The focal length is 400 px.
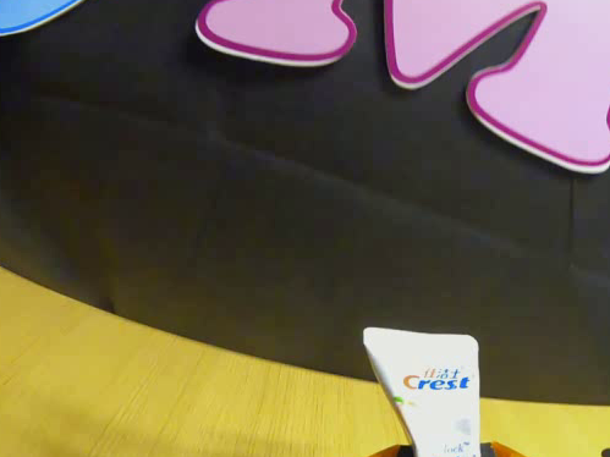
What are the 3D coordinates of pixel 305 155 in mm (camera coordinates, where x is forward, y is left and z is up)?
(319, 3, 67)

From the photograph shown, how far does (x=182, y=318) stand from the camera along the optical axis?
1.401ft

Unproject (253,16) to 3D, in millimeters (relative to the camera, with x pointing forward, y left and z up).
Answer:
(274, 59, 190)

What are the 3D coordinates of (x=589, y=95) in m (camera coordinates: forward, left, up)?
(0.252, -0.226, 0.142)

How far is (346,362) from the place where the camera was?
41.9cm

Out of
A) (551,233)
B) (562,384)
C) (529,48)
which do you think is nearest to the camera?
(529,48)

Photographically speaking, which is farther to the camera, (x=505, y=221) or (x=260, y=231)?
(x=260, y=231)

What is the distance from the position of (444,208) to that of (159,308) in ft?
1.09

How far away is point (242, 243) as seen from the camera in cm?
36.6

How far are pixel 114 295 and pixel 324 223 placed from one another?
0.925 feet

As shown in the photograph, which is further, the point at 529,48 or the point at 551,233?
the point at 551,233

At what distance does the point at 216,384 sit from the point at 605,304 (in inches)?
17.39

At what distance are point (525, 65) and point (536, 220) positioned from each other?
0.526 ft

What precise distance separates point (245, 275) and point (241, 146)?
0.14 meters

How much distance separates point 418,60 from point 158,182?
251 mm

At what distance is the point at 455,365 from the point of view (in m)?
0.12

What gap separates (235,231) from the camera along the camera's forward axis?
1.185 feet

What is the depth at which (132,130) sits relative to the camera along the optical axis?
32.9 centimetres

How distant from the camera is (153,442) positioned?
10.98 inches

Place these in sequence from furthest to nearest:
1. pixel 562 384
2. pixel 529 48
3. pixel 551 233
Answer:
pixel 562 384
pixel 551 233
pixel 529 48

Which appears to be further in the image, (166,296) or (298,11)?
(166,296)

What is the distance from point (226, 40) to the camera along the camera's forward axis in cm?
28.4

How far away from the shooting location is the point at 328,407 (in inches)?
14.96
